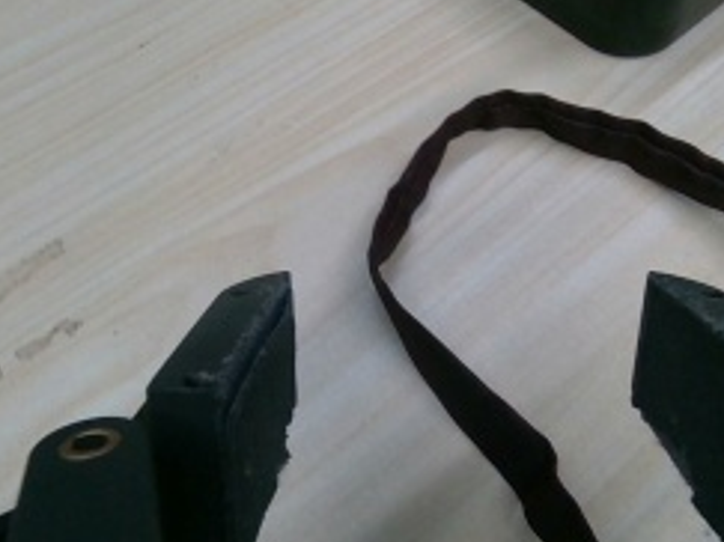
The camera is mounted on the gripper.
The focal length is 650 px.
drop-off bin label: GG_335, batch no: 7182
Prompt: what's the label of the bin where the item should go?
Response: bin GG_335

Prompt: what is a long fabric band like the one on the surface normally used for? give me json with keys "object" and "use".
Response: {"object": "fabric strap", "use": "tying, fastening or carrying things"}

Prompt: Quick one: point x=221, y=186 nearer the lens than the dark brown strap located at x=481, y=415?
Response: no

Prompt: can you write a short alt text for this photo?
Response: a dark fabric strap lies curved on a pale wood-grain surface between two gripper jaws.

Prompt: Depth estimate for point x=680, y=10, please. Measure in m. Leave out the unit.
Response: 0.19

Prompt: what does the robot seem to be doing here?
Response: it looks like the open gripper is moving in to pick up the dark strap.

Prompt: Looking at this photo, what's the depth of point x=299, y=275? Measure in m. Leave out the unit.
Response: 0.18

